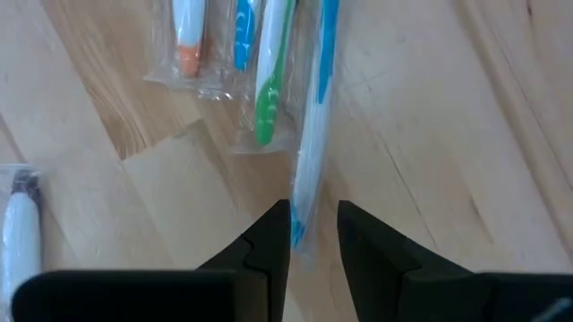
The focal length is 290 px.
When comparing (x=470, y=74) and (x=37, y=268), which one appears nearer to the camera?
(x=470, y=74)

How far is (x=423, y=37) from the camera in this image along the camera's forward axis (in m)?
0.116

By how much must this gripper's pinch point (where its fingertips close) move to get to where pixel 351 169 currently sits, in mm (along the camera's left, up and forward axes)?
(-16, 15, 13)

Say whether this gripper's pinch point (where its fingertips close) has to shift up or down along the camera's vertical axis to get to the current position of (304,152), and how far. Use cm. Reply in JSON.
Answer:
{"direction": "up", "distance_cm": 2.2}

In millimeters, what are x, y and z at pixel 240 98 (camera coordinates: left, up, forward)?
(20, 27, 124)

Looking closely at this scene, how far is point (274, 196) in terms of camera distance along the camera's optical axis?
0.413 ft

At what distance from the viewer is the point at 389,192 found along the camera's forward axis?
12.1cm

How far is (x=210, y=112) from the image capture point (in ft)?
0.415

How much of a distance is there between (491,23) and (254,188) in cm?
11.5

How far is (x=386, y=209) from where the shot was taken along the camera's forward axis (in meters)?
0.121

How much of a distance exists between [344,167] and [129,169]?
0.316ft

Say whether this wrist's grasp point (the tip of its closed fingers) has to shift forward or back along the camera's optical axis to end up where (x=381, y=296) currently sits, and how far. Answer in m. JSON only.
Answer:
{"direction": "back", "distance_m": 0.042}

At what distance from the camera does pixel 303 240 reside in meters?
0.124

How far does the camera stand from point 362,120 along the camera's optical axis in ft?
0.394

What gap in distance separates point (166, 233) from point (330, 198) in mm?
75

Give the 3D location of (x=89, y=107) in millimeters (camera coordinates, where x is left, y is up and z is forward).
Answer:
(91, 25, 132)

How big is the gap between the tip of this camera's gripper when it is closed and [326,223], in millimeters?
18

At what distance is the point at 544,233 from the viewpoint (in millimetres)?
116

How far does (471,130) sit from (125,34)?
0.501 ft

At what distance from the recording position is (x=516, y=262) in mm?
117

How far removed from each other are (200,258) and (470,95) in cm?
13.3

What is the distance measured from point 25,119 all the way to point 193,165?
3.34 inches

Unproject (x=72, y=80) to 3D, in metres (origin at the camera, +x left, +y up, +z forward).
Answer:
(0.099, 0.037, 0.133)
